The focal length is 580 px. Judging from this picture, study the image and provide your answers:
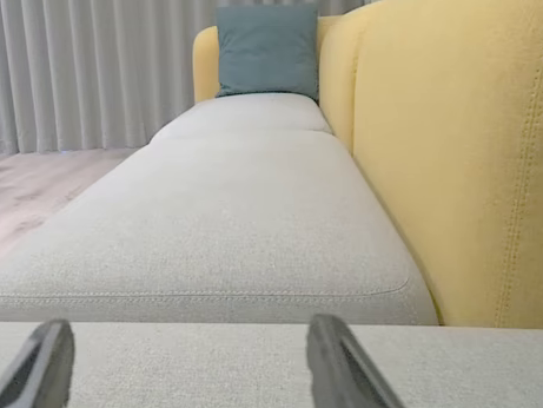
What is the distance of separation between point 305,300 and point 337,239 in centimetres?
12.6

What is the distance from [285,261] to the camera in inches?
26.24

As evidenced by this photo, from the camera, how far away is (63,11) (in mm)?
3659

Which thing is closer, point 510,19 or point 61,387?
point 61,387

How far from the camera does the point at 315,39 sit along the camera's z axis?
283.1 centimetres

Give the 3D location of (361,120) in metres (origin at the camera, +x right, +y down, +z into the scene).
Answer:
(0.202, -0.188, 1.439)

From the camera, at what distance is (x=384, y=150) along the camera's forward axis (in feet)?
3.550

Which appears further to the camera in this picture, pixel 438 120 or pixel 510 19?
pixel 438 120

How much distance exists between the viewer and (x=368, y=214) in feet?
2.822

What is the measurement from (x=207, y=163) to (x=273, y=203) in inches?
12.68

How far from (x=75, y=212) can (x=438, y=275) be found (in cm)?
53.3

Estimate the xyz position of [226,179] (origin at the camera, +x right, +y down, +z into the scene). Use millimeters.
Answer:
(-76, -40, 990)

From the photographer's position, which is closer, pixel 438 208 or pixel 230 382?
pixel 230 382

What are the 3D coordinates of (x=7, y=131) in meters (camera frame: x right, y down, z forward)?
(-1.775, -0.501, 3.809)

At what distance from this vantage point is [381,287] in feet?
2.117

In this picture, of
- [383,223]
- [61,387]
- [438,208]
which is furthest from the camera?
[383,223]

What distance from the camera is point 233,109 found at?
7.341ft

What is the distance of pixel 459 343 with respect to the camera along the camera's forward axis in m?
0.432

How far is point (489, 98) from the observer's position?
58.7 centimetres

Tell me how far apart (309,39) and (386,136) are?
73.02 inches

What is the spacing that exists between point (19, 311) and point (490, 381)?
1.608ft

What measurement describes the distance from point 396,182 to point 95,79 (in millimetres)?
3176

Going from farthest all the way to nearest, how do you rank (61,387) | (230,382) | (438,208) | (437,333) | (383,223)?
(383,223)
(438,208)
(437,333)
(230,382)
(61,387)
